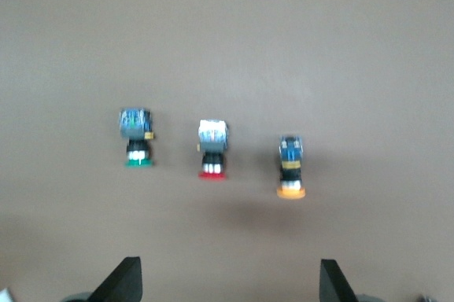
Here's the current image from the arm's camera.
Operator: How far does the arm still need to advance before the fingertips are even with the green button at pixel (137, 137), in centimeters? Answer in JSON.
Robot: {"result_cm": 25.3}
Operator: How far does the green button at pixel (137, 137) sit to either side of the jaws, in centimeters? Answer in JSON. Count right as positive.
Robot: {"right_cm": -14.3}
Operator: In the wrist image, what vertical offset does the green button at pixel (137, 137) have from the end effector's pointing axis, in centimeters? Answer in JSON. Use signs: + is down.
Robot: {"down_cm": -5.6}
